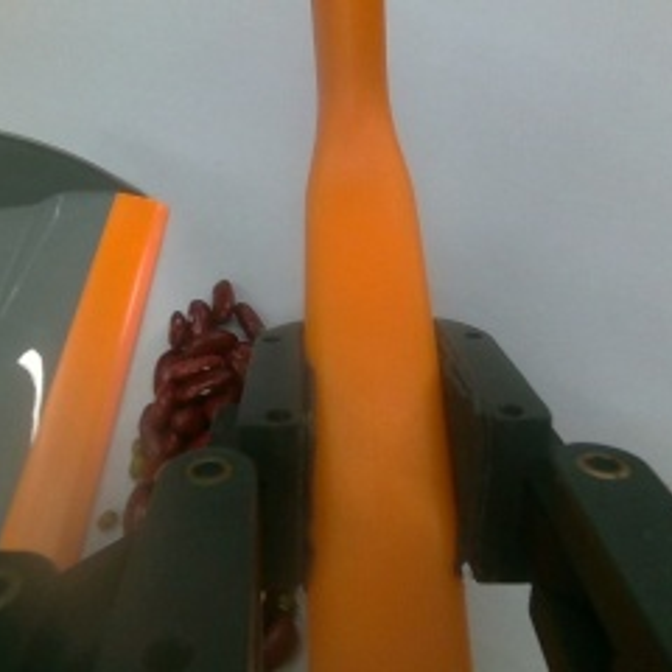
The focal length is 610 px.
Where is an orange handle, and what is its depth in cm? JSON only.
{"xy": [385, 583], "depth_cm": 7.7}
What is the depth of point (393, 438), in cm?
8.7
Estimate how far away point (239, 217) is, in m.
0.201
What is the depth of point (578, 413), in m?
0.167
